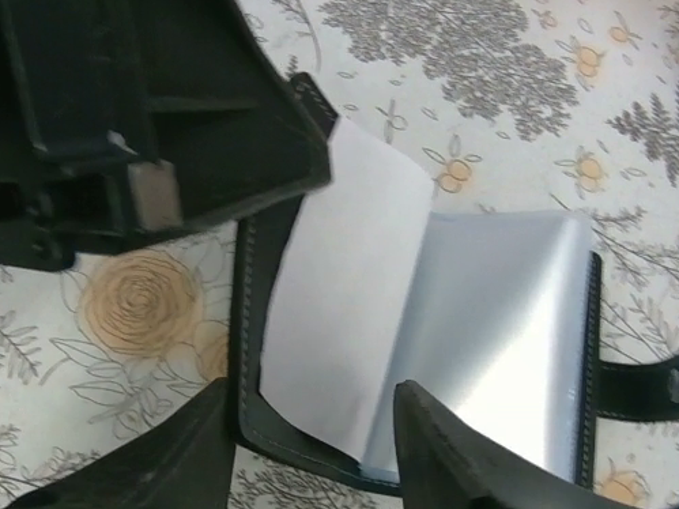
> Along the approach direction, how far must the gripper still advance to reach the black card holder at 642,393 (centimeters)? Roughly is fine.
2
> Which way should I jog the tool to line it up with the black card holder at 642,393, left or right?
right
